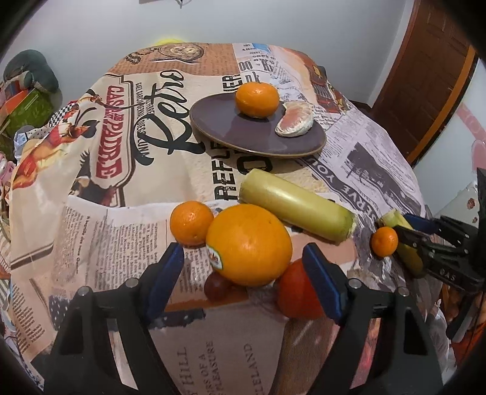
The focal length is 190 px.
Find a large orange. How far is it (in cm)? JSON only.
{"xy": [248, 244], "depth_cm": 9.9}
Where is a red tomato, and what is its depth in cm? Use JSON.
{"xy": [297, 300], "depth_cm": 10.2}
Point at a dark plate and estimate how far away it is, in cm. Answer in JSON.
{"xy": [216, 117], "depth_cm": 24.3}
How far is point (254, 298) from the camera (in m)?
0.129
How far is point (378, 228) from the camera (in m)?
0.186
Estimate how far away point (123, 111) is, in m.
0.257
